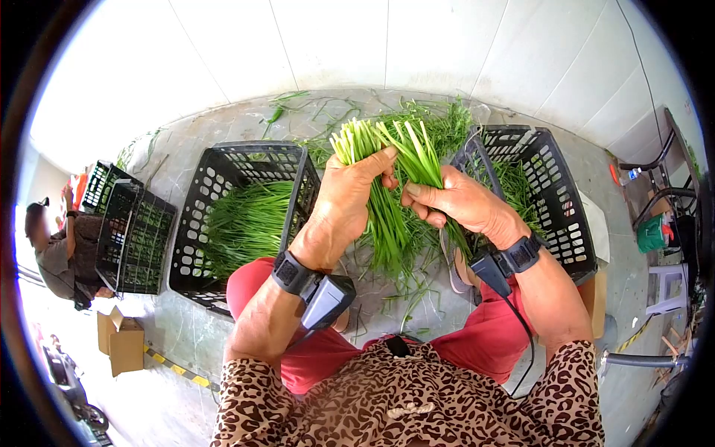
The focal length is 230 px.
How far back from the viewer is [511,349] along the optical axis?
0.265m

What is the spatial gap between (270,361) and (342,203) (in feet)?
0.697

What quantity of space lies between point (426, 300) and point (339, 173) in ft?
1.847

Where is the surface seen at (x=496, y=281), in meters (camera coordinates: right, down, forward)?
(0.165, 0.064, 0.251)

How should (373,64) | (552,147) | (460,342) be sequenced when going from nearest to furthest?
(460,342)
(552,147)
(373,64)

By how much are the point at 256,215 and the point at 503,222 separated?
0.648 meters

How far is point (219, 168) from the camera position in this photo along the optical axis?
607 millimetres

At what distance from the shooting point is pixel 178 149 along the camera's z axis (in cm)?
83.3

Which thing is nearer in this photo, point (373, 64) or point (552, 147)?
point (552, 147)

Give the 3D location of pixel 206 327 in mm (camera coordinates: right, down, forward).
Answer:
(-592, 359, 641)

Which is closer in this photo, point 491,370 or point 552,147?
point 491,370

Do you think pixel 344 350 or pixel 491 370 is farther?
pixel 344 350

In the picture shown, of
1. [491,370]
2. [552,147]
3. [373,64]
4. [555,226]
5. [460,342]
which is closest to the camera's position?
[491,370]

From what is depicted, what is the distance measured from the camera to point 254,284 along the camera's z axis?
0.915 feet

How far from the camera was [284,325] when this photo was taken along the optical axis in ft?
0.782

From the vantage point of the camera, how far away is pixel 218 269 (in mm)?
625

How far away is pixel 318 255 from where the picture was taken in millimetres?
233

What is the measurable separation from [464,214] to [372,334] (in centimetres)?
53.8

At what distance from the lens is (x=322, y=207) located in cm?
22.0

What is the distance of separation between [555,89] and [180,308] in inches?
76.50

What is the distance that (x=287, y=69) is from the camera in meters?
0.740

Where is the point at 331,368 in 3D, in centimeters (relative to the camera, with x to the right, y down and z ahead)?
(-6.1, 24.3, 34.9)

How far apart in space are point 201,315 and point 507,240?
938mm
